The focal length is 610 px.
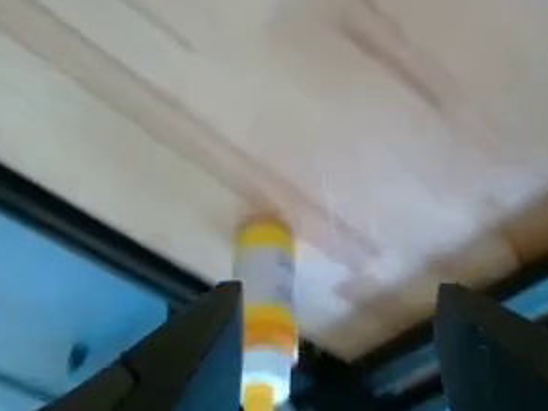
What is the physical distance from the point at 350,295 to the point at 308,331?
1.80 inches

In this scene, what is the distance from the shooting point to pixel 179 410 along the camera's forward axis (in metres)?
0.065

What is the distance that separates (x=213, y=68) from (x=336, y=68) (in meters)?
0.055

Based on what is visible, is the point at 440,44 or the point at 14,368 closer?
the point at 440,44

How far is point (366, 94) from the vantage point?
0.915 feet

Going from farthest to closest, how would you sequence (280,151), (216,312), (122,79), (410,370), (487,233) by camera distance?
1. (410,370)
2. (487,233)
3. (280,151)
4. (122,79)
5. (216,312)

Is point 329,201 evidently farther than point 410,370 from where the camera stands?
No

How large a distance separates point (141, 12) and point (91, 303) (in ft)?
4.959

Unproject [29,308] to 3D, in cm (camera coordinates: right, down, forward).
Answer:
(-67.0, 28.2, 168.2)

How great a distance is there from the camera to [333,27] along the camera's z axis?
25.7 centimetres

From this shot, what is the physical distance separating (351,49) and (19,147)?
0.564 ft

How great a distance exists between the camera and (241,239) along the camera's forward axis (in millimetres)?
333

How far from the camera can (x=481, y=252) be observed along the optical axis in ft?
1.138

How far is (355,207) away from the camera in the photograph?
0.327 metres

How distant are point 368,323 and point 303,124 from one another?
6.40 inches

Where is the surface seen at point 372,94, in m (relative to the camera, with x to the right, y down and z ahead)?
(0.045, -0.051, 0.279)

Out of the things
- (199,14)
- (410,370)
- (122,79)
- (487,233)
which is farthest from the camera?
(410,370)

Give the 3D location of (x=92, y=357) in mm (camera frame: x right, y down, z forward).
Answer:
(-539, 453, 1829)

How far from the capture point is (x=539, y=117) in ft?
0.927

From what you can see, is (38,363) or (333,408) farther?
(38,363)

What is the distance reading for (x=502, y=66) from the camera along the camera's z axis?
0.266 metres

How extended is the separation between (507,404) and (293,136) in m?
0.228

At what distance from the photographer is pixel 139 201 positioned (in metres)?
0.331
